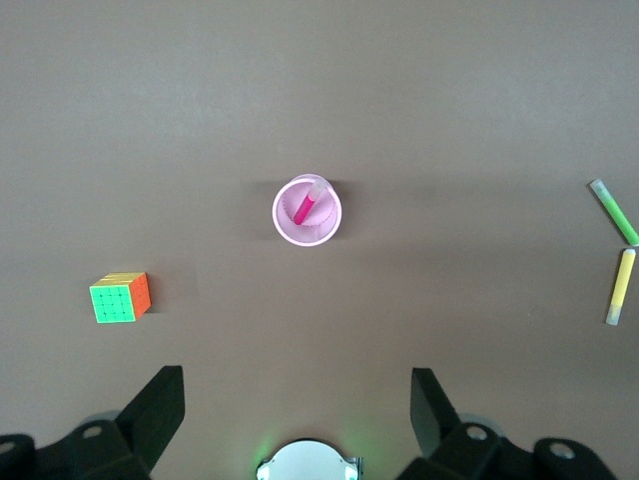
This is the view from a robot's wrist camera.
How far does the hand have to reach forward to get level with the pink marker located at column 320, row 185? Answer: approximately 341 millimeters
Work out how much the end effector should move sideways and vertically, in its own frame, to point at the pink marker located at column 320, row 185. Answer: 8 millimeters right, then 108 millimeters up
